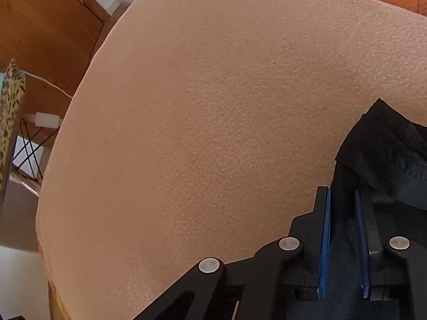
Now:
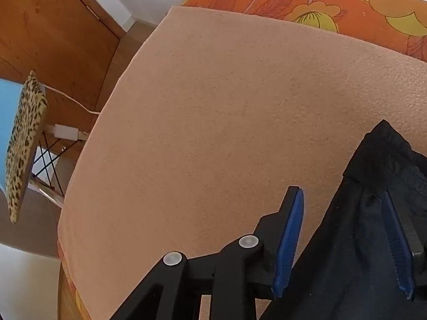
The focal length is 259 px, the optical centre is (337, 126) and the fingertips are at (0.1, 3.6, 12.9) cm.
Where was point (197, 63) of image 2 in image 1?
[174, 30]
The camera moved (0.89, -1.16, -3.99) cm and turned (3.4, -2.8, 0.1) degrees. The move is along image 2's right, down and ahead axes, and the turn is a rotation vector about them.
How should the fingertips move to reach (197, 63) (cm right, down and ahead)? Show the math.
Same point in image 1: (174, 30)
Lens distortion: too large to triangulate
Depth: about 27.1 cm
Right of the camera: about -16.7 cm
Down from the camera: about -7.5 cm
Offset = (right, down, depth) - fingertips = (-16.7, -7.5, 27.1) - (0.1, 3.6, 12.9) = (-16.8, -11.1, 14.2) cm
Between the fingers? no
